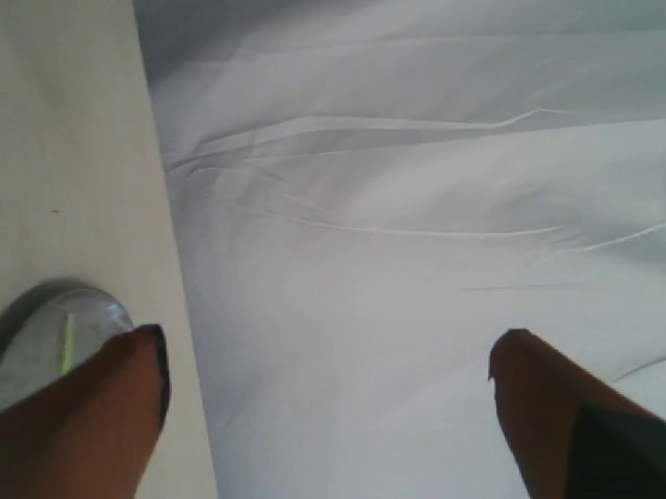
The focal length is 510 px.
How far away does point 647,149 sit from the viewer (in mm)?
701

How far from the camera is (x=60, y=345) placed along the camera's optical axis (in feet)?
1.356

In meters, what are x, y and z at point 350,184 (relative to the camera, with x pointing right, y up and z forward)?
(0.027, 0.060, 0.743)

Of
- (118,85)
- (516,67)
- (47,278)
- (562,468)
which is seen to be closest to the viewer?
(562,468)

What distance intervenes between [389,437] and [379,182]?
42.2cm

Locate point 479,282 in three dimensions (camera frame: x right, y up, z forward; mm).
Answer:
(220, -84, 767)

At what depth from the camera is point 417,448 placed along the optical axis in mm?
841

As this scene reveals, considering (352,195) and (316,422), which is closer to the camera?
(352,195)

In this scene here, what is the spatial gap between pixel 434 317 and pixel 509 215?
0.190 m

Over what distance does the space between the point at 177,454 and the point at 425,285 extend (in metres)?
0.410

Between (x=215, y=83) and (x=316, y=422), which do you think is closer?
(x=215, y=83)

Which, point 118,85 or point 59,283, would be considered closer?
point 59,283

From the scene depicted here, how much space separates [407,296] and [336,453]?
0.301 metres

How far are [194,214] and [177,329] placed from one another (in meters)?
0.188

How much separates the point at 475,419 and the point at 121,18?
74.4 cm

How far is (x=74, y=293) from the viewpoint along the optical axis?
41.9 centimetres

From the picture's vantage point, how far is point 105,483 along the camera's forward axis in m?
0.090

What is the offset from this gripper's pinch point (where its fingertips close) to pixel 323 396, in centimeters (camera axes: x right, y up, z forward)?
(-1.6, -24.6, 71.7)

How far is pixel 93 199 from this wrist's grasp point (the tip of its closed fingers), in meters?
0.422

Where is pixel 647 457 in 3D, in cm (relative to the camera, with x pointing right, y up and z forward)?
(4.2, -3.1, 6.9)

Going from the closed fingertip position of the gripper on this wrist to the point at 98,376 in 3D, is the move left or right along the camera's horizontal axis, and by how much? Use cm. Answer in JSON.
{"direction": "left", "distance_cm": 4.2}

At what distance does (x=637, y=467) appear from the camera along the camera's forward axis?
69 mm

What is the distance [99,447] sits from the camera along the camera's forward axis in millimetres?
88

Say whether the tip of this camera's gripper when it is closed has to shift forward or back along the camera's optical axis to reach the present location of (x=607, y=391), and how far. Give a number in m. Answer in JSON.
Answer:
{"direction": "back", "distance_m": 0.030}

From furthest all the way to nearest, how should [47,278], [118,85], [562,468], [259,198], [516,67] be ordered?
[259,198] → [516,67] → [118,85] → [47,278] → [562,468]

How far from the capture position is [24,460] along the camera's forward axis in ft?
0.218

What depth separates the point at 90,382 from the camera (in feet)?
0.289
